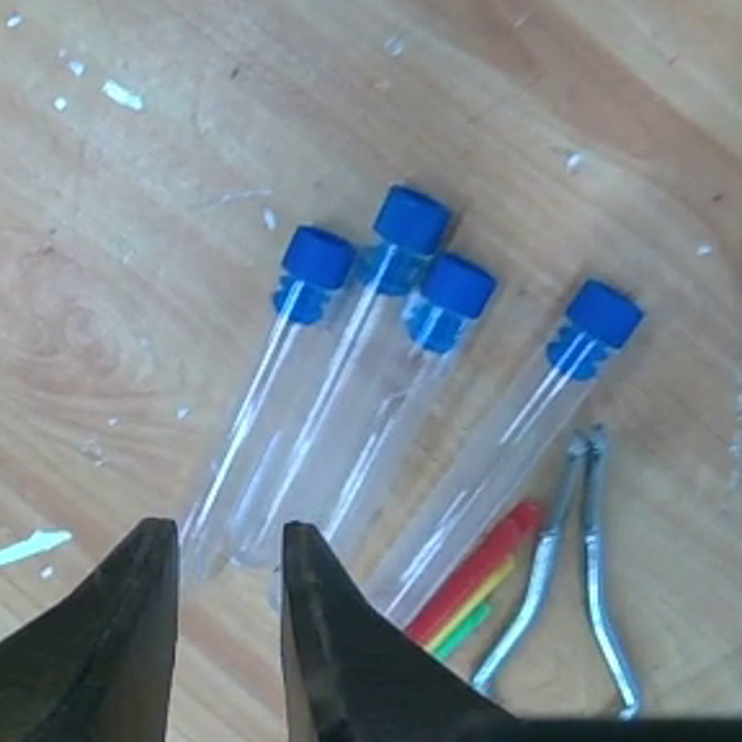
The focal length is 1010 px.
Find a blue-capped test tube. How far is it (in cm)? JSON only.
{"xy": [320, 258], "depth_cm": 19.1}
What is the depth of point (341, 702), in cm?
8.1
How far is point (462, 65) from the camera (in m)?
0.185
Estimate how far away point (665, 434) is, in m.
0.197
